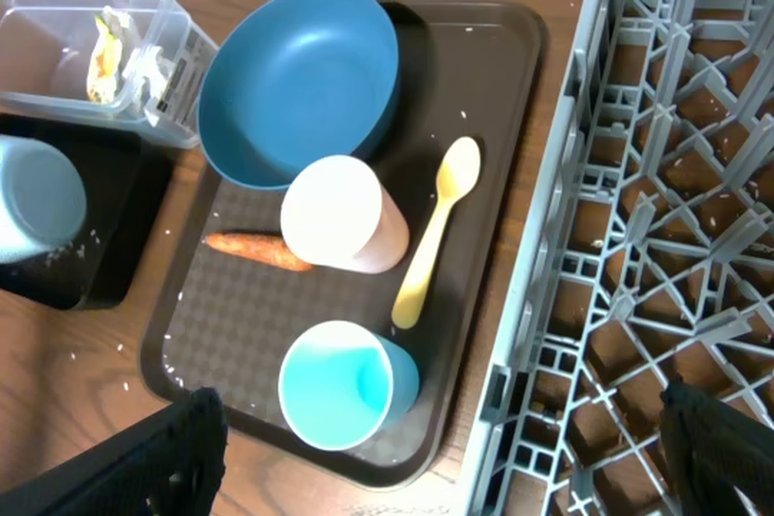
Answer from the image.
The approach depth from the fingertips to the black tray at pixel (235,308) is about 29cm.
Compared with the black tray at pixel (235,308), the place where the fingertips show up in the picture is lower.
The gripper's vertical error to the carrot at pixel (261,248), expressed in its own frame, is 9cm down.
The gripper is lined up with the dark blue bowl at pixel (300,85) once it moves 14cm to the left and 3cm up.
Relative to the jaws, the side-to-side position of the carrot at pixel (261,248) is 15cm to the left.
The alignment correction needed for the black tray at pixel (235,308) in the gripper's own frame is 18cm to the left and 15cm down.
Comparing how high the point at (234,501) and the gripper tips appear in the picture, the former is lower.
